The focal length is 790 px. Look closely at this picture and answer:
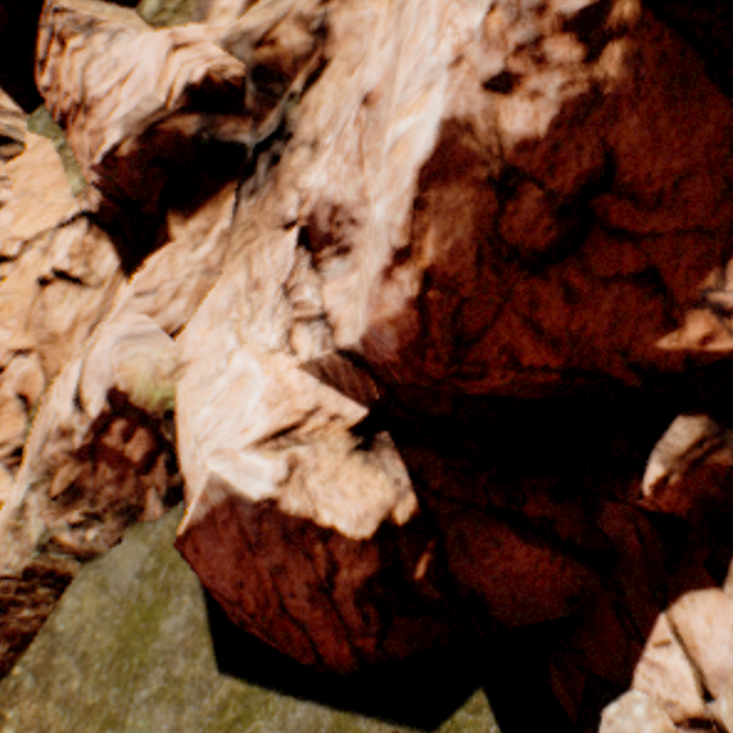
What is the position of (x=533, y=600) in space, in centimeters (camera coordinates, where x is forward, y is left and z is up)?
(1100, -233, -313)

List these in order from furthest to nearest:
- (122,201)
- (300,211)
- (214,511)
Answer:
1. (122,201)
2. (300,211)
3. (214,511)

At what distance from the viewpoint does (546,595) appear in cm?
1089

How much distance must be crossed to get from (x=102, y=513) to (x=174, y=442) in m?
2.28

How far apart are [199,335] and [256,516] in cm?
534

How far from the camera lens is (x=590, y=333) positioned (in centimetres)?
943

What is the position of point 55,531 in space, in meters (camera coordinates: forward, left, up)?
(17.68, 5.87, -3.08)

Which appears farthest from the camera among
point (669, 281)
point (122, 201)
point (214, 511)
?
point (122, 201)

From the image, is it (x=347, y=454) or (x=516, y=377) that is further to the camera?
(x=347, y=454)

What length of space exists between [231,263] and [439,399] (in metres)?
7.72

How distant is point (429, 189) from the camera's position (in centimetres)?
875

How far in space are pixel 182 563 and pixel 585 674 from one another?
26.9 ft

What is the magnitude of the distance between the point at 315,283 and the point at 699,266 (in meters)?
7.04

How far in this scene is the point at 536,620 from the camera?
1111cm

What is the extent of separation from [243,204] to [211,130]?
1.94m

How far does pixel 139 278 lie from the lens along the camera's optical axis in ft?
61.3

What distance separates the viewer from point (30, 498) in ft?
59.5

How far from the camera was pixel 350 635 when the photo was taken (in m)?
12.2

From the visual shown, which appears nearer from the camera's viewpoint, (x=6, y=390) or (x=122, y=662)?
(x=122, y=662)

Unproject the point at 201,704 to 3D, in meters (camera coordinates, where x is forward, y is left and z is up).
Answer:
(14.39, 2.46, -5.33)

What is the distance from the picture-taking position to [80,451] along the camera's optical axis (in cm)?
1758

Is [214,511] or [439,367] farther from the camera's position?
[214,511]

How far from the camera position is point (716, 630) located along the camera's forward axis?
8.97 meters
